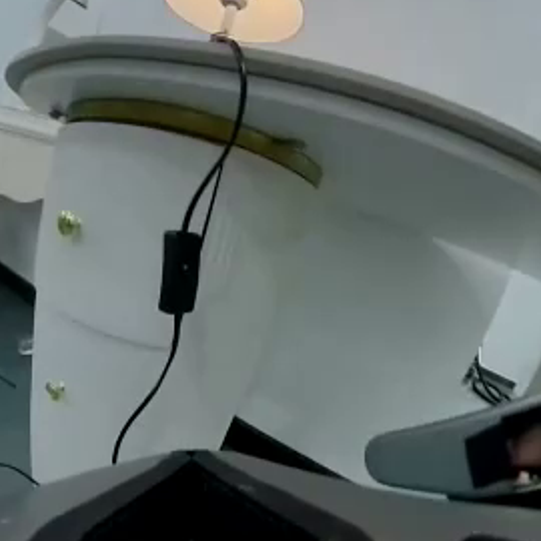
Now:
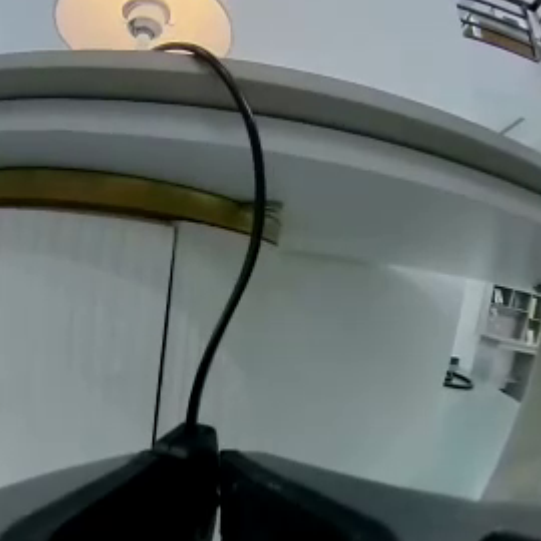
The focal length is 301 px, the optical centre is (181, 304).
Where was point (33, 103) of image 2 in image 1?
[148, 64]
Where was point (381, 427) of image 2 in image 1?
[400, 396]
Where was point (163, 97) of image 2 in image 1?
[219, 68]
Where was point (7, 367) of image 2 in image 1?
[103, 225]
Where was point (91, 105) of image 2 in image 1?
[180, 69]
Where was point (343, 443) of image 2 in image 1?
[361, 402]
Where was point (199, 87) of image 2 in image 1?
[237, 64]
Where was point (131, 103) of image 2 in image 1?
[201, 70]
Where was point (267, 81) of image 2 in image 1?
[271, 63]
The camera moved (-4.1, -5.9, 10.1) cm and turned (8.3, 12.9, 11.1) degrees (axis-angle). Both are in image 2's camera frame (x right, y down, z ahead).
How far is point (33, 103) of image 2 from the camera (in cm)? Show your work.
In image 1: (148, 64)
Lens distortion: too large to triangulate
Depth by eye ≈ 11.0 cm
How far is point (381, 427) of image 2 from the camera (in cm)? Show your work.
In image 1: (400, 396)
Lens distortion: too large to triangulate
Depth by eye ≈ 60.9 cm
